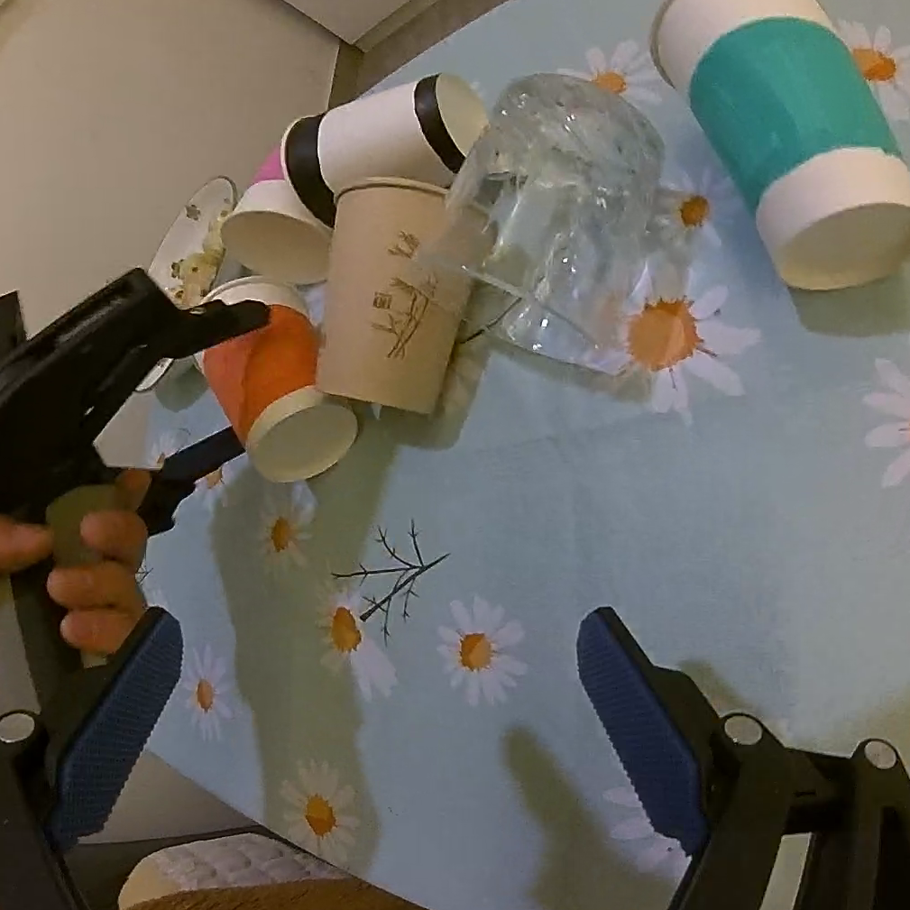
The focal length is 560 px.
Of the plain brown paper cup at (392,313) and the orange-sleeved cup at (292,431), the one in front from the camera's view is the plain brown paper cup.
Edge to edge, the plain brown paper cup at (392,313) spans 55 millimetres.
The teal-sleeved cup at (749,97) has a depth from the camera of 97 millimetres.
